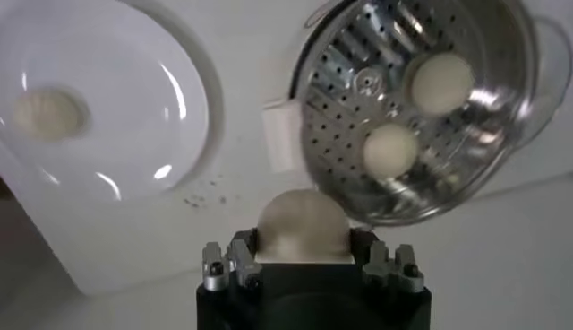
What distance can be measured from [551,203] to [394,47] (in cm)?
55.7

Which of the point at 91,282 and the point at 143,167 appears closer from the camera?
the point at 143,167

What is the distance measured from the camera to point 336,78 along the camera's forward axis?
0.378 metres

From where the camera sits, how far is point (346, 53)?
367 mm

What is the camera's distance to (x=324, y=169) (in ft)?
1.433

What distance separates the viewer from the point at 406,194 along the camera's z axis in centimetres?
44.4

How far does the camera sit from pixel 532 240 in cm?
55.9

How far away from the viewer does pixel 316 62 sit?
1.198 ft

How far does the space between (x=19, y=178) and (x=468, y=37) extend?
0.721 m

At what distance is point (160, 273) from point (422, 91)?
606 mm

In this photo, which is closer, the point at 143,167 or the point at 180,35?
the point at 180,35

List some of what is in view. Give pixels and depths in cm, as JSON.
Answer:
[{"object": "steamer", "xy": [501, 152], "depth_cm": 39.8}]

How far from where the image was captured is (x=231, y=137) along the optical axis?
0.533 m

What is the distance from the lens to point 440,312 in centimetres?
45.4

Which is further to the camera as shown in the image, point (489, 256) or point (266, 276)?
point (489, 256)

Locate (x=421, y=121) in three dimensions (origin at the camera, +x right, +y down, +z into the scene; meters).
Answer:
(0.189, -0.067, 0.425)

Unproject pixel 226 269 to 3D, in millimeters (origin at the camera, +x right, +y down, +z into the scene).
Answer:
(-33, 53, 157)

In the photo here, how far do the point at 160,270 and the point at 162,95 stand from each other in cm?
37.2
